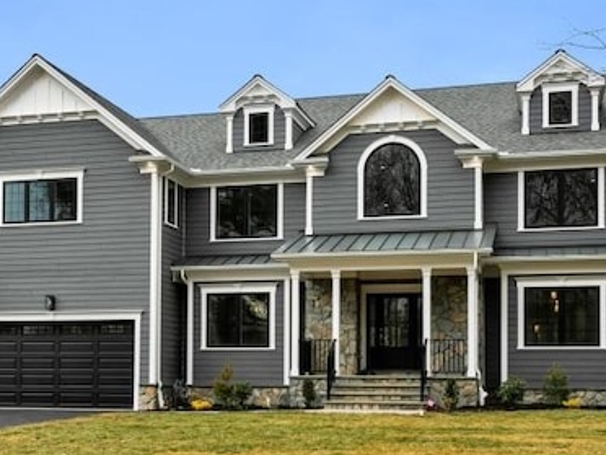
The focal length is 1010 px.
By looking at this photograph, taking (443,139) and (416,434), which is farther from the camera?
(443,139)

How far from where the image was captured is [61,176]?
75.5ft

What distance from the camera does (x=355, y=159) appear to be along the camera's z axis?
74.8 ft

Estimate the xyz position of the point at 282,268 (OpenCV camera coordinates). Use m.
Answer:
(-0.46, 0.93, 22.85)

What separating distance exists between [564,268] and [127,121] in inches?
408

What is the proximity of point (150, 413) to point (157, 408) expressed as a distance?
1284 millimetres

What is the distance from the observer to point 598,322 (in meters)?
21.6

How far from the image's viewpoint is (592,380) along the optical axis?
21436 mm

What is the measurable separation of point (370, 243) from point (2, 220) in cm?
868

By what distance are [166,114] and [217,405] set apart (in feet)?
32.1

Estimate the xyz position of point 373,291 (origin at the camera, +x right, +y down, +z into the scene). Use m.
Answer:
(1.64, 1.48, 23.48)

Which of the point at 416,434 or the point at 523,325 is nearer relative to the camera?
the point at 416,434

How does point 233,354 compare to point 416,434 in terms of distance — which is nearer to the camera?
point 416,434

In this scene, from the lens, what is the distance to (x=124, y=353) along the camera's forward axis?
2243 cm

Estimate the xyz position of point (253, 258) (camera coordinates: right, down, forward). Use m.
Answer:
(-1.16, 0.72, 23.51)

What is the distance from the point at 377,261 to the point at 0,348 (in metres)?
9.08

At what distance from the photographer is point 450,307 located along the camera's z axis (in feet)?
73.4

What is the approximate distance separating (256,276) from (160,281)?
2257mm

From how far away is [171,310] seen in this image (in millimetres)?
23335

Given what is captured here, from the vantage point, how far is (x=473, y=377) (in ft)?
68.4

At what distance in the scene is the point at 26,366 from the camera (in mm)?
22951
